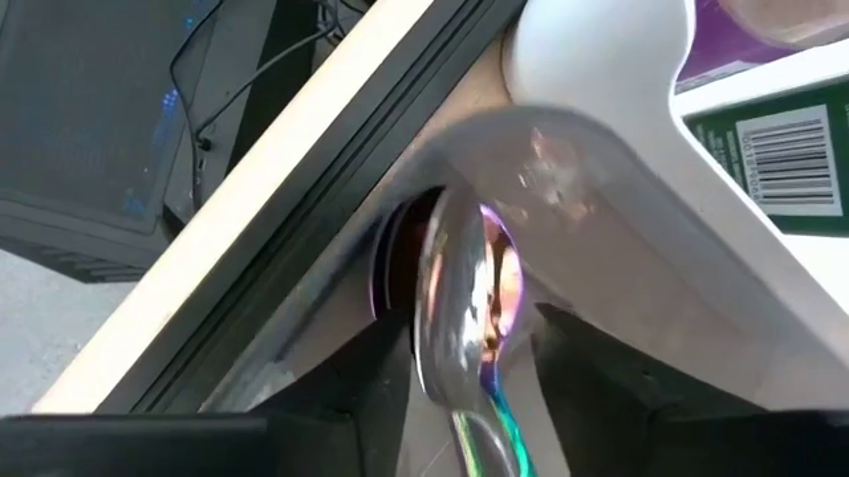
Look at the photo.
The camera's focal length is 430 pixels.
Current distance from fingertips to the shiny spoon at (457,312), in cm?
0.4 cm.
